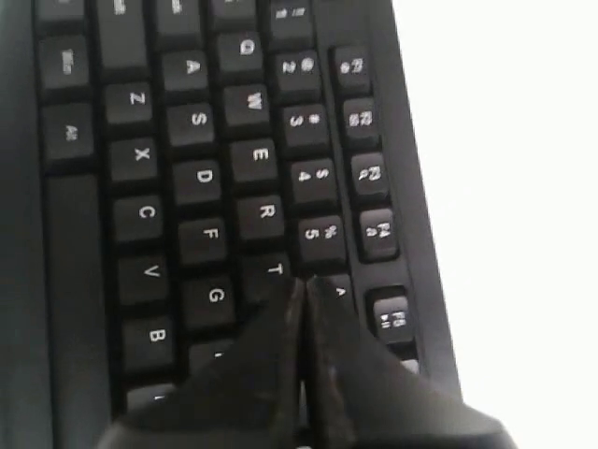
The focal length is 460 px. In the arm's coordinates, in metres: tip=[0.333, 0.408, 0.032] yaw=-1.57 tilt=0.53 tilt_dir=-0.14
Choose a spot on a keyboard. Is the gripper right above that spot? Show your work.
Keyboard: pixel (220, 149)
Going straight down, the gripper lands at: (294, 326)
Error right in the image ≈ -0.026 m
Error up in the image ≈ 0.057 m
Image right, in the arm's axes = (cos(yaw), sin(yaw)) = (cos(-1.57), sin(-1.57)) = (0.001, -1.000)
Image up, in the arm's axes = (-sin(yaw), cos(yaw)) = (1.000, 0.001)
Move = error right · image right + error up · image up = -0.026 · (0.001, -1.000) + 0.057 · (1.000, 0.001) = (0.057, 0.026) m
New position = tip + move = (0.333, 0.408) + (0.057, 0.026) = (0.390, 0.434) m
Length of the move = √(0.057² + 0.026²) = 0.063 m
Lined up (within 0.02 m)? 0.063 ≥ 0.02, so no
